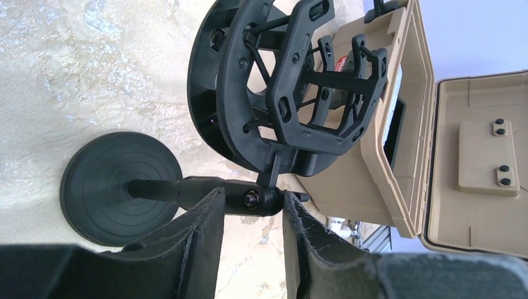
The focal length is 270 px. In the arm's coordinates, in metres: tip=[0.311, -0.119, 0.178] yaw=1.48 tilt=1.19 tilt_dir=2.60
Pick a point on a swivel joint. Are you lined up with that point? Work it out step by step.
Swivel joint: at (252, 198)
Where the gripper would land, going straight down: (253, 195)
Error right in the picture ≈ -0.005 m
Error up in the picture ≈ 0.000 m
Picture right, in the arm's axes = (cos(yaw), sin(yaw)) = (cos(1.48), sin(1.48)) = (0.091, 0.996)
Picture up, in the arm's axes = (-sin(yaw), cos(yaw)) = (-0.996, 0.091)
Move = error right · picture right + error up · picture up = -0.005 · (0.091, 0.996) + 0.000 · (-0.996, 0.091) = (0.000, -0.005) m
Target = tip + move = (0.311, -0.119) + (0.000, -0.005) = (0.311, -0.124) m
Distance to move = √(0.000² + (-0.005)²) = 0.005 m
Lined up (within 0.02 m)? 0.005 < 0.02, so yes
